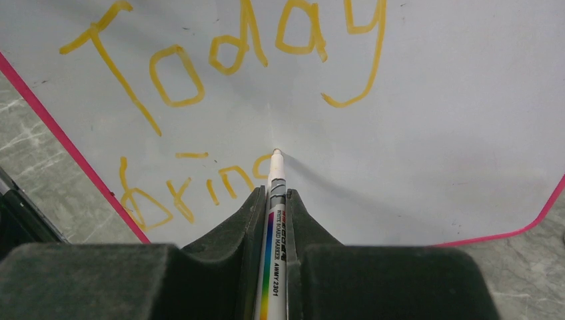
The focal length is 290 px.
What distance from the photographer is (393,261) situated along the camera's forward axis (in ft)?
0.106

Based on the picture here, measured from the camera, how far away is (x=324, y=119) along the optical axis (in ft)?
0.578

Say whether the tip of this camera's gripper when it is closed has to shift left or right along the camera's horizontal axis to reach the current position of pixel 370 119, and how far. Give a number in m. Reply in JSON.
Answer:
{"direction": "right", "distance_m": 0.057}

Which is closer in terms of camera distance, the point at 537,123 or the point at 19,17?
the point at 19,17

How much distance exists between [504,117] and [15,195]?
507 millimetres

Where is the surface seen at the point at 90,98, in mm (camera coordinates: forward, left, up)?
(157, 108, 33)

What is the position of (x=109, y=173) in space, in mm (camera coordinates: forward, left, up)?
(192, 119, -10)

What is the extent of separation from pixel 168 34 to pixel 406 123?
0.477 ft

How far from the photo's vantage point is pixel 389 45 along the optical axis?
0.150m

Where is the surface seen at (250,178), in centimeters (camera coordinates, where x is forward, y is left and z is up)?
(20.3, 2.6, -1.4)

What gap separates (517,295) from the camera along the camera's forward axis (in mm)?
278

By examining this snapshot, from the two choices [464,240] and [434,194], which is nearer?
[434,194]

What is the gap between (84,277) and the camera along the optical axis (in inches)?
1.22

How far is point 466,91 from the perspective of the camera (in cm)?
17.1

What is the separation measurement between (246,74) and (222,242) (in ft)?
0.332

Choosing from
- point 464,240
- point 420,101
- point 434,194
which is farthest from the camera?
point 464,240

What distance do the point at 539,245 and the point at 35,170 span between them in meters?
0.581

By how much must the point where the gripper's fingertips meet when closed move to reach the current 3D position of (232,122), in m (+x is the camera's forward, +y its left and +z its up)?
(0.024, 0.028, 0.040)

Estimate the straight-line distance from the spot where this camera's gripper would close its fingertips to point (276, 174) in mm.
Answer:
13

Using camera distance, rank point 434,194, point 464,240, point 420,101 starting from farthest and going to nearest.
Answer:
point 464,240
point 434,194
point 420,101

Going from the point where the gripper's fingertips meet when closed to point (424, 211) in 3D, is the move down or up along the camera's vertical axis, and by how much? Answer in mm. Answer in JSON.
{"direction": "down", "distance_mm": 25}

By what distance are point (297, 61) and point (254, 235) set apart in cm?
9.8

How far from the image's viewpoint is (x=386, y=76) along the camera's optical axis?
16.1 cm

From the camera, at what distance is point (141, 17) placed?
133mm

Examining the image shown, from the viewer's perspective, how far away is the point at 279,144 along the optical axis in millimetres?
186

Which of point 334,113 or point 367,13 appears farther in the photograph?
point 334,113

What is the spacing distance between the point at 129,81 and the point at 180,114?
0.100ft
